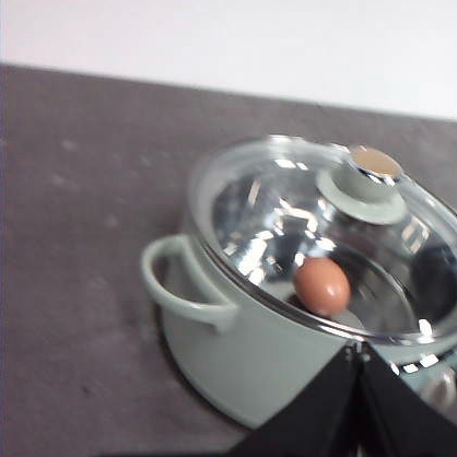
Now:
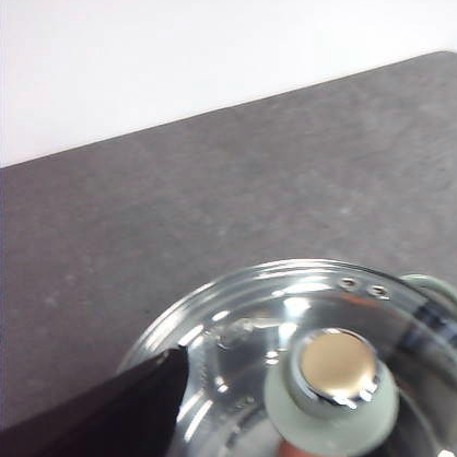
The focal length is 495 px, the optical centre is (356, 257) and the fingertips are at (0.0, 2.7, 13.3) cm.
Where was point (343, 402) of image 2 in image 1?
[372, 177]
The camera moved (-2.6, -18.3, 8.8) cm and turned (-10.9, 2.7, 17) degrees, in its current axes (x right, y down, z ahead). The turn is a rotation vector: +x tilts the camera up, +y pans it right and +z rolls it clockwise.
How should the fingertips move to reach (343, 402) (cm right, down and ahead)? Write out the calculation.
Match in image 1: (372, 177)
Lens distortion: small
With the camera's turn undone = (372, 177) rotated by (10.9, -2.7, -17) degrees = (309, 80)
Disparity in y = 80 - 402 = -322 px
Pixels from centre = 80 - 257 = -177 px
Depth = (focal length * move down - pixels from centre * move ahead) / disparity = (495 * (-18.3) - (-177) * 8.8) / (-322) = (-9058.5 - (-1557.6)) / (-322) = -7500.9 / (-322) = 23.3 cm
Right of the camera = (x - centre x) * depth / focal length = (343 - 356) * 23.3 / 495 = -0.6 cm
Down from the camera = (y - centre y) * depth / focal length = (402 - 257) * 23.3 / 495 = 6.8 cm
From the fingertips = (right, down, depth) - fingertips = (-0.6, 6.8, 23.3) - (0.0, 2.7, 13.3) = (-0.6, 4.1, 10.0) cm
Would closing now pinch that exact spot? no
